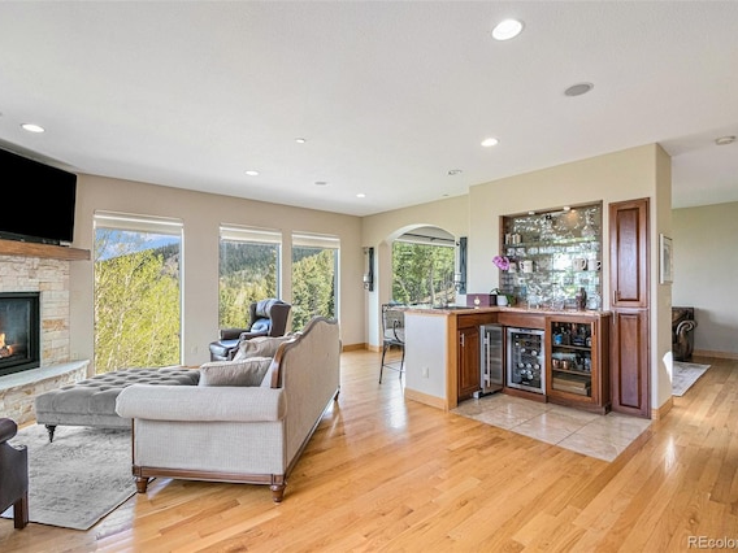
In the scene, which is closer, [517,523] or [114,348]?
[517,523]

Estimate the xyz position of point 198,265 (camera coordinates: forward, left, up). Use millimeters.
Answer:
(5641, 2531, 162)

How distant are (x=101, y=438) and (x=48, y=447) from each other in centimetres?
35

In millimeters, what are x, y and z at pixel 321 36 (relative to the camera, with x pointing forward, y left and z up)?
(2104, 262, 1304)

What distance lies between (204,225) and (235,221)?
506 mm

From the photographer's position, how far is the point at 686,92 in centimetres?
282

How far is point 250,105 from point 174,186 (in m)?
3.06

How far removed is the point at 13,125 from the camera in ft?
10.6

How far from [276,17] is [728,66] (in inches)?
108

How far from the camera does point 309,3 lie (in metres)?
1.84

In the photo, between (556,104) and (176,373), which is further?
(176,373)

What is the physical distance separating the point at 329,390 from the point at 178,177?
3.33 m

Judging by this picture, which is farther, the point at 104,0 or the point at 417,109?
the point at 417,109

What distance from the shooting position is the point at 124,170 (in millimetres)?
4613

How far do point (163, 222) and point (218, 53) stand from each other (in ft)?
12.3

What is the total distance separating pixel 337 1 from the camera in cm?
184

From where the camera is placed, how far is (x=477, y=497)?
238cm

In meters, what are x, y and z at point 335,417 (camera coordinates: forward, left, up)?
(3.76, 0.33, -1.37)

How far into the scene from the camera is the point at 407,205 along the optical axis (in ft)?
22.8

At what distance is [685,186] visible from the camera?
565 cm

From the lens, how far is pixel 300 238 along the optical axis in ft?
22.8

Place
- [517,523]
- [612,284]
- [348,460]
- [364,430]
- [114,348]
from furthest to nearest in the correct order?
1. [114,348]
2. [612,284]
3. [364,430]
4. [348,460]
5. [517,523]

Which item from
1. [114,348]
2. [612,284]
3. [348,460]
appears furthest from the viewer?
[114,348]
